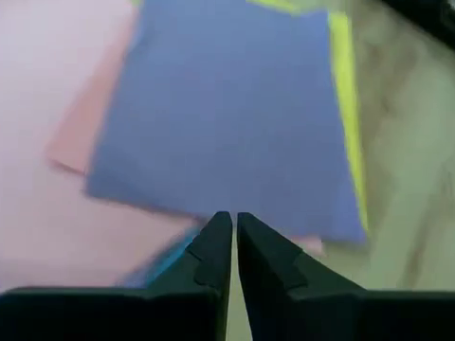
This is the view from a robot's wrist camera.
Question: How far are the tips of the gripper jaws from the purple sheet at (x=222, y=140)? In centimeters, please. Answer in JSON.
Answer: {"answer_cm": 18.3}

